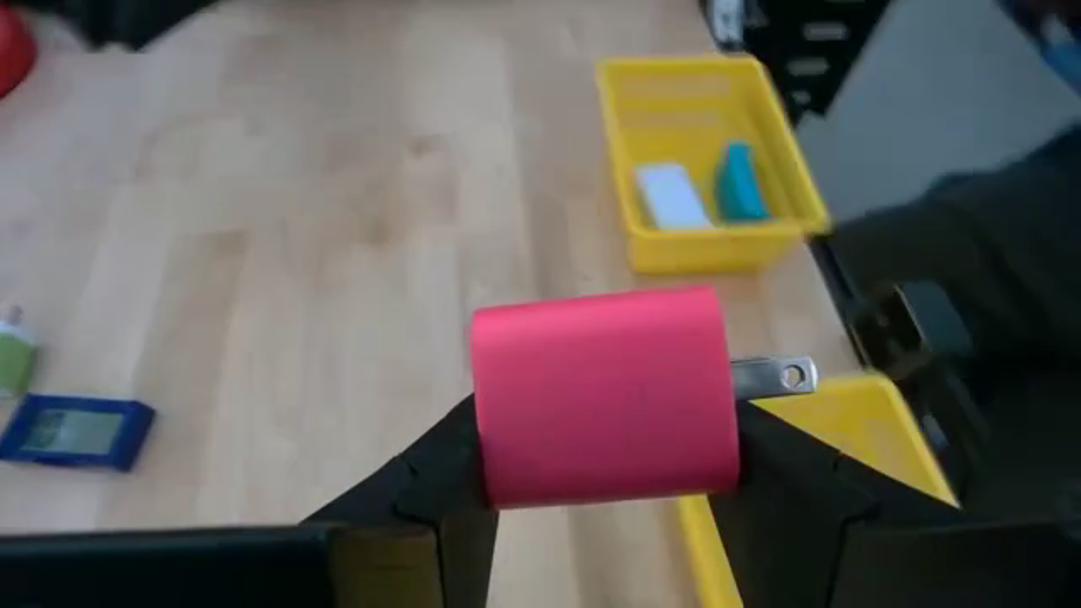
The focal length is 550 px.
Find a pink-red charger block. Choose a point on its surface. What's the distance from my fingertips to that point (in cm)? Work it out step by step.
Where the fingertips would meet: pixel (595, 405), depth ≈ 11.0 cm
Pink-red charger block: pixel (603, 397), depth ≈ 8.3 cm
Ahead = object depth - fingertip depth = 8.3 - 11.0 = -2.7 cm
Right of the fingertips ≈ -0.1 cm
Down from the fingertips ≈ -0.6 cm
Total distance = √(ahead² + right² + down²) = √((-2.7)² + (-0.1)² + (-0.6)²) = 2.8 cm
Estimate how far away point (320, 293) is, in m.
0.339
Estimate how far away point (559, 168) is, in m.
0.399
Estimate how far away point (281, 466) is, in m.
0.285
